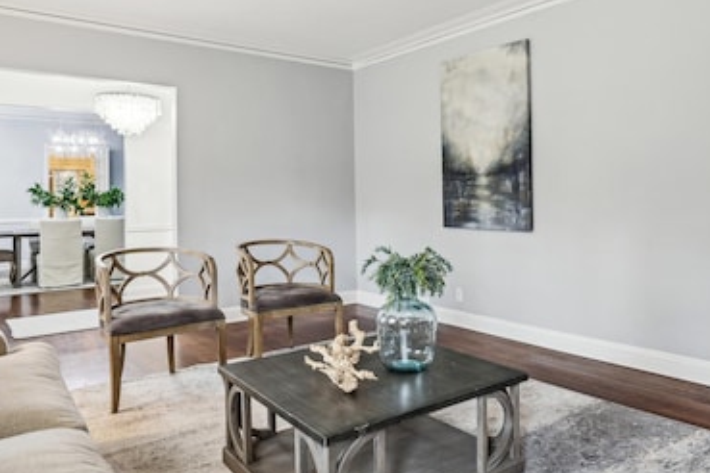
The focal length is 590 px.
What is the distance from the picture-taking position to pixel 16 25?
183 inches

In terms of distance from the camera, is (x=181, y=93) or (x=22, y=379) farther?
(x=181, y=93)

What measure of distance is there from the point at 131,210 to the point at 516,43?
486cm

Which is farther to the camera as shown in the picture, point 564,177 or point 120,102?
point 120,102

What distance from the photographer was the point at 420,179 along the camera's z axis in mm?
5446

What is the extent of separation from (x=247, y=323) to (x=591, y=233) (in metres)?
3.13

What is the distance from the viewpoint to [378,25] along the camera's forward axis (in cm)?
494

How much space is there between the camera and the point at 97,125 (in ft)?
33.8

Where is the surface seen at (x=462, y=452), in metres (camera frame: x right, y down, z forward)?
(0.47, 0.91, 2.49)

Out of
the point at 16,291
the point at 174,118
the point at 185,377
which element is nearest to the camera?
the point at 185,377

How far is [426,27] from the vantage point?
498cm

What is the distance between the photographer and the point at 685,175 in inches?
130

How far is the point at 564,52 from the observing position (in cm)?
395

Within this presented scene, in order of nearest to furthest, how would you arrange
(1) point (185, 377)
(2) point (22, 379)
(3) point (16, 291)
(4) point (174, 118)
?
1. (2) point (22, 379)
2. (1) point (185, 377)
3. (4) point (174, 118)
4. (3) point (16, 291)

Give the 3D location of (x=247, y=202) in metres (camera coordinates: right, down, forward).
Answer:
(-0.99, -0.33, 5.70)

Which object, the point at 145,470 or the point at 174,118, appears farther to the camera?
the point at 174,118

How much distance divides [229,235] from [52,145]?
6.01 meters

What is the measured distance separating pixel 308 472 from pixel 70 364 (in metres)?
2.78

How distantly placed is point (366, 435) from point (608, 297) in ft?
8.23

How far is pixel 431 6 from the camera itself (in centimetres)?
443

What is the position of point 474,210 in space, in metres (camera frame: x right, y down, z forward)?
(1.01, -0.22, 4.82)

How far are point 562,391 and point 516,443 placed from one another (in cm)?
109

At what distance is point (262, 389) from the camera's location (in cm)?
236
